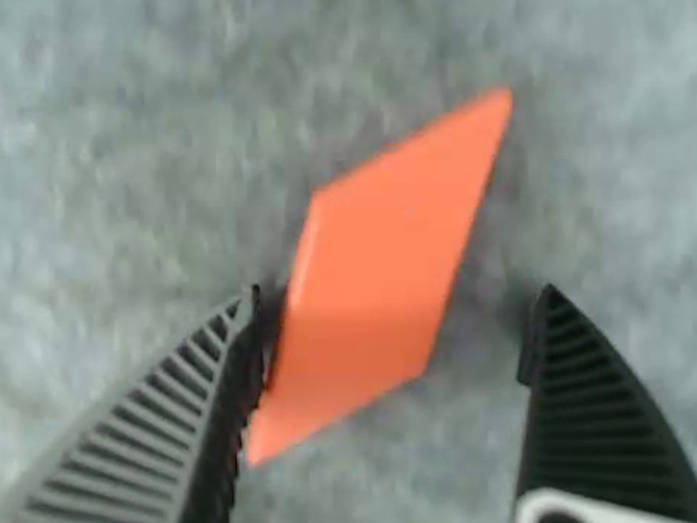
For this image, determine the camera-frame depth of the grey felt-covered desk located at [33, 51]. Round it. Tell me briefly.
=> Looks like 0.11 metres.
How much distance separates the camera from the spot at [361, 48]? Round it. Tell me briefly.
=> Close to 0.11 metres.
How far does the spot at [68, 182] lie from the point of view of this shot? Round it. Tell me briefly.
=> Approximately 0.12 metres.
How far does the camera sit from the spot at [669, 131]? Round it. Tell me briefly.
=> About 0.12 metres from the camera.
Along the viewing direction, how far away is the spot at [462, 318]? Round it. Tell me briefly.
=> It's about 0.12 metres away.
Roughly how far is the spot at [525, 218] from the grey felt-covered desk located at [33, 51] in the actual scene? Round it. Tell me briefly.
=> Close to 0.09 metres.
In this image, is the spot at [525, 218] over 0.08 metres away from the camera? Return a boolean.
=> True
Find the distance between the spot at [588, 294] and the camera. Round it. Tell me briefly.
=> Close to 0.12 metres.
